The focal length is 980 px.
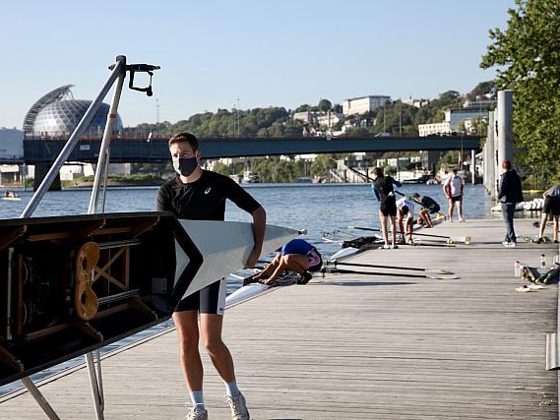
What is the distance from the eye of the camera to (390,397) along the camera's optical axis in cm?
746

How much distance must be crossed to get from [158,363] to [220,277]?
2.70m

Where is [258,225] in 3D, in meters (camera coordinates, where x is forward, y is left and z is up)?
(6.76, 0.15, -0.11)

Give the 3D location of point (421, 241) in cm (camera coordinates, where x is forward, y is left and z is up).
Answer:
(2507, -361, -80)

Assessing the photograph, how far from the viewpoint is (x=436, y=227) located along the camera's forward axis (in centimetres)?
3089

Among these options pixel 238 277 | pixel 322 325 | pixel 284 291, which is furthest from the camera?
pixel 238 277

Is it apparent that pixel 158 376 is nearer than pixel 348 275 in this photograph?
Yes

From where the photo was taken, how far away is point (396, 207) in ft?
74.9

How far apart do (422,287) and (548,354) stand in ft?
20.3

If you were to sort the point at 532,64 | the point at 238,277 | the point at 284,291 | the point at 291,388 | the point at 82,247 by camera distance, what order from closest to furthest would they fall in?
the point at 82,247 → the point at 291,388 → the point at 284,291 → the point at 238,277 → the point at 532,64

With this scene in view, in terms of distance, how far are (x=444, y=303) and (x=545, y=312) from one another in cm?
155

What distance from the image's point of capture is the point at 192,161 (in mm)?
6288

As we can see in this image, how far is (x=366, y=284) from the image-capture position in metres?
15.5

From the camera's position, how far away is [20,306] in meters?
4.71

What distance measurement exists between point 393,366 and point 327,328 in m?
2.42

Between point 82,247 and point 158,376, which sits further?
point 158,376

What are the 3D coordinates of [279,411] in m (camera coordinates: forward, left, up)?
(7.06, 0.01, -1.45)

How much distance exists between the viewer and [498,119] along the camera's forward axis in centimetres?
4857

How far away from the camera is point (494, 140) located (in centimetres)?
5997

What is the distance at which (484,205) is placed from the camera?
220 ft

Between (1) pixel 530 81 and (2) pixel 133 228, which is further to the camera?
(1) pixel 530 81

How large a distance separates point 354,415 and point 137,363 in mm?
2748

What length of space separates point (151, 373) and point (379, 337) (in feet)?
9.18
